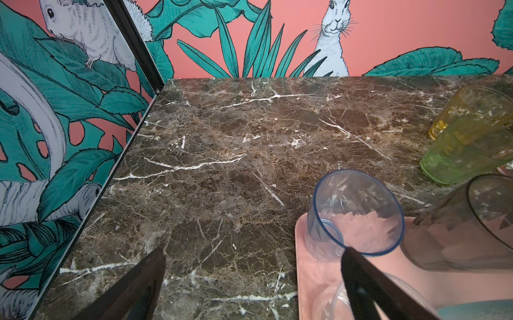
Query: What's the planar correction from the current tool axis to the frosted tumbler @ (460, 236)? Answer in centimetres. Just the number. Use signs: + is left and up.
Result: (-21.7, -6.6)
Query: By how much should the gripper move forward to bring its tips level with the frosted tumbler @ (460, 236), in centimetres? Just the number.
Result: 6.7
